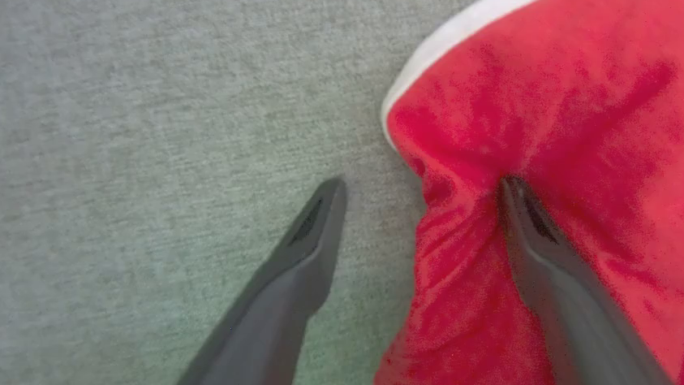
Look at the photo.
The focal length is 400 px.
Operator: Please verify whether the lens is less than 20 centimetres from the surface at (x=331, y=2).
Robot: Yes
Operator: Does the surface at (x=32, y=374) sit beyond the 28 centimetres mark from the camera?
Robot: No
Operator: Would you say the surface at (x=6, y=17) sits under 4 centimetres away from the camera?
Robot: No
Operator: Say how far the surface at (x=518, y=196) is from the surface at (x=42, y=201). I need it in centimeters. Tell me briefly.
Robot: About 11.3 centimetres apart.
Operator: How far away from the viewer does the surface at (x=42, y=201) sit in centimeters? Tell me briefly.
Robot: Depth: 10.5 centimetres.
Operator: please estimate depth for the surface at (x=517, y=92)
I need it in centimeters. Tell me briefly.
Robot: 8.3 centimetres.
